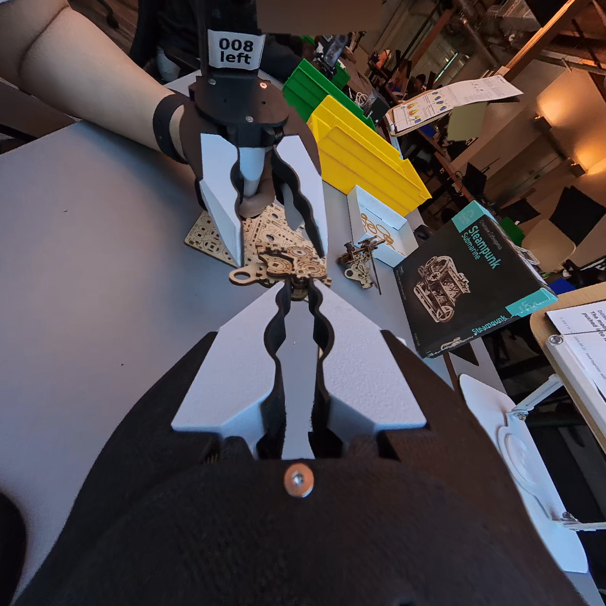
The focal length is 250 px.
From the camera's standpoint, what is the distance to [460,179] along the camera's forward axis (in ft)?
7.714

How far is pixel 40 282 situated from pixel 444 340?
0.431 meters

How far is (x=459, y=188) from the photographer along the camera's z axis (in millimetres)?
2362

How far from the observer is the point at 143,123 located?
272 mm

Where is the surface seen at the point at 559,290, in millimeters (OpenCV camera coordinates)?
(1657, -78, 1641)

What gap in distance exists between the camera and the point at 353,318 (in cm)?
10.1

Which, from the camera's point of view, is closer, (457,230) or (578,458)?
(457,230)

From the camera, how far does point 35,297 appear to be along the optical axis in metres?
0.174

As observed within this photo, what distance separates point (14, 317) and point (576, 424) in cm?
151.7

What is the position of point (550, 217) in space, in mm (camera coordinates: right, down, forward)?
(1663, -571, 1705)

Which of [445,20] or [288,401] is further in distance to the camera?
[445,20]

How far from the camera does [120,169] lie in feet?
0.904

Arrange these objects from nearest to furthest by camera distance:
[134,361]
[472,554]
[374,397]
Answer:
1. [472,554]
2. [374,397]
3. [134,361]

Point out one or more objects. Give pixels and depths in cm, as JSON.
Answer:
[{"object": "assembly", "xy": [282, 265], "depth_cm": 15.7}, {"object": "white box", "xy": [377, 223], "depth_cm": 59.9}, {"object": "plywood part sheet", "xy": [262, 229], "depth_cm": 35.0}, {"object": "black kit box", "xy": [465, 278], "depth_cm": 36.1}]

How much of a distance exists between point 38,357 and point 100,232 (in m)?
0.118

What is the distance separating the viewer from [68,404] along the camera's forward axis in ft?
0.506

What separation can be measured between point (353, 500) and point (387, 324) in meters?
0.366

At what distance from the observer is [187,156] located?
0.571 ft
